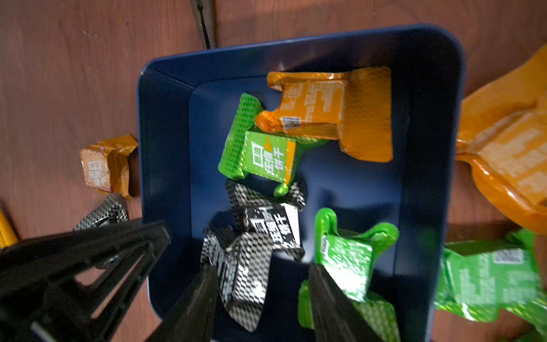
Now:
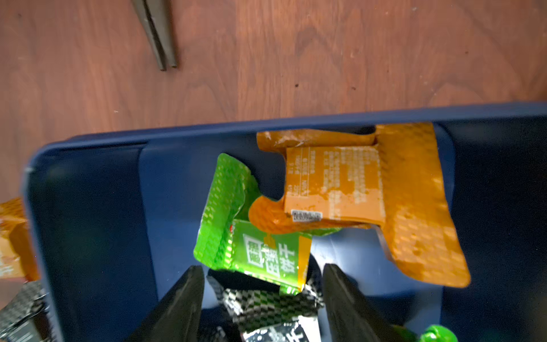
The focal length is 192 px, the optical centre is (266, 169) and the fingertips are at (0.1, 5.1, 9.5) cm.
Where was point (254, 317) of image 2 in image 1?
[254, 204]
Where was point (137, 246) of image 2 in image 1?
[183, 164]
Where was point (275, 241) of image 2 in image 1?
[271, 145]
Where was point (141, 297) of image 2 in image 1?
[181, 201]
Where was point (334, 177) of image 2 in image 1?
[312, 98]
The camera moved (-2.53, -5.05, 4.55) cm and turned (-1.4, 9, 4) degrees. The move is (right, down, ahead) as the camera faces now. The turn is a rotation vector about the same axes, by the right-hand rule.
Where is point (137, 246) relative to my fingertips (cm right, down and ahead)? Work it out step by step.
Match in image 1: (183, 164)
Lens distortion: small
Without the rotation = (183, 164) rotated by (1.4, -9, -4) degrees = (144, 166)
Shift in y = 166 - 246 = -80 px
Pixels from centre = 166 - 169 = -3 px
Depth = (focal length × move down - pixels from centre × move ahead) / shift = (192 × (-5.05) - (-3) × 4.55) / (-80) = (-969.6 - (-13.65)) / (-80) = -955.95 / (-80) = 11.9 cm
Right of the camera ≈ -8.0 cm
Down from the camera ≈ 4.5 cm
From the fingertips = (right, down, depth) - fingertips = (-8.0, 4.5, 11.9) - (0.1, 5.1, 9.5) = (-8.1, -0.6, 2.4) cm
Between the fingers? no
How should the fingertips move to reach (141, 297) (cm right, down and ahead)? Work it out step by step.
Match in image 1: (181, 201)
Lens distortion: small
Without the rotation = (181, 201) rotated by (1.4, -9, -4) degrees = (145, 206)
Shift in y = 206 - 297 = -91 px
Pixels from centre = 206 - 169 = 37 px
Depth = (focal length × move down - pixels from centre × move ahead) / shift = (192 × (-5.05) - 37 × 4.55) / (-91) = (-969.6 - 168.35) / (-91) = -1137.95 / (-91) = 12.5 cm
Right of the camera ≈ -8.1 cm
Down from the camera ≈ 7.8 cm
From the fingertips = (right, down, depth) - fingertips = (-8.1, 7.8, 12.5) - (0.1, 5.1, 9.5) = (-8.2, 2.7, 3.0) cm
Between the fingers? no
